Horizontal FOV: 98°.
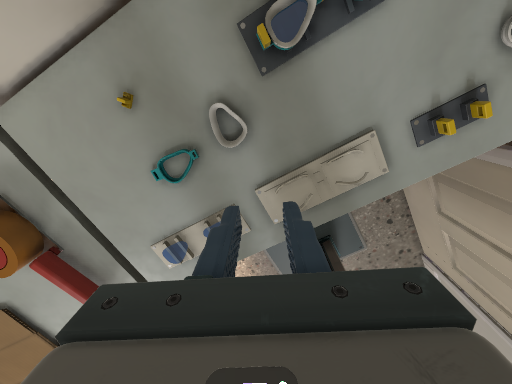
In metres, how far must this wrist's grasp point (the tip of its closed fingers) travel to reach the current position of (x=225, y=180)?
0.21

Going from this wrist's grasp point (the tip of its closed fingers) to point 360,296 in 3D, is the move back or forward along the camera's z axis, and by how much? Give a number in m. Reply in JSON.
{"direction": "back", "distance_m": 0.100}

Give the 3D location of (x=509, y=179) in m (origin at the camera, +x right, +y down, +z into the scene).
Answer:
(0.615, -0.030, 0.535)

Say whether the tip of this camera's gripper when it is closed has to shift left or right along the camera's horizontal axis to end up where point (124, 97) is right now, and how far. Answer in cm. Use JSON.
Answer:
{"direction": "left", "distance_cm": 19.0}

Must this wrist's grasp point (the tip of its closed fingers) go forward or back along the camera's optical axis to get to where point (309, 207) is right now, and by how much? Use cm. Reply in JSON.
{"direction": "forward", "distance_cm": 20.6}

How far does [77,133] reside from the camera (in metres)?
0.34

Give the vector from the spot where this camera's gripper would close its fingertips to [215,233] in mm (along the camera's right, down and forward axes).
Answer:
(-27, 6, -37)

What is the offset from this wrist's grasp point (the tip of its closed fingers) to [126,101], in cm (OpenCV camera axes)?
(-18.3, -14.2, 14.1)

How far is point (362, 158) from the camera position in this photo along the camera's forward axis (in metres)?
0.33

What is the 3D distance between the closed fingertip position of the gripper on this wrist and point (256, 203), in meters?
0.21

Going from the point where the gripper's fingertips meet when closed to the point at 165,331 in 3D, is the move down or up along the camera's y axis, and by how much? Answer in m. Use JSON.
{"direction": "down", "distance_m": 0.020}

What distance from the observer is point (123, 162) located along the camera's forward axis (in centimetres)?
35.4

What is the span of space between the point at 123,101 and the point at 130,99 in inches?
0.55

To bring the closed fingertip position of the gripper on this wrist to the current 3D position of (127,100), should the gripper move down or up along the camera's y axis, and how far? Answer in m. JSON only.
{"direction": "up", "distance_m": 0.144}

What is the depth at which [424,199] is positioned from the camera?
3.227ft

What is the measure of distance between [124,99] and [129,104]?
0.47 inches

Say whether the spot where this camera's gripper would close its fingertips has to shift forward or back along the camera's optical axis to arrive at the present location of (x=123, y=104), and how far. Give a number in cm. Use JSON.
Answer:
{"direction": "forward", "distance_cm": 14.8}

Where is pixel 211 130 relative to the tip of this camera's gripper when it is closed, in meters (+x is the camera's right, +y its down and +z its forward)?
(-0.071, -0.110, 0.169)

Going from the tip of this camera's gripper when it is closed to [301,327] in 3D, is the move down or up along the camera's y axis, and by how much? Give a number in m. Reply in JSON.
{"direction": "down", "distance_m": 0.017}

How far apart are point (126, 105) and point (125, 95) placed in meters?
0.01
